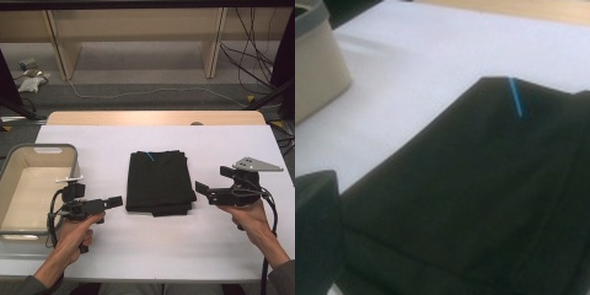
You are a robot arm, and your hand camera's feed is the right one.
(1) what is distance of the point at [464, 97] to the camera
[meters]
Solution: The point at [464, 97] sits about 0.344 meters away.
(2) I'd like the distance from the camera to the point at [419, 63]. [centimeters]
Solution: Maybe 46.2 centimeters.
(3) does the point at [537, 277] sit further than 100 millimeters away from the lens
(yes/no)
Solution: yes
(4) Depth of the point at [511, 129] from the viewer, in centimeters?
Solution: Estimated at 29.6 centimeters.
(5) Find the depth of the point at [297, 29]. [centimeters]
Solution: 39.5 centimeters or so.
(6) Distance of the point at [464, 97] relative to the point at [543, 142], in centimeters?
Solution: Somewhere around 9.7 centimeters.
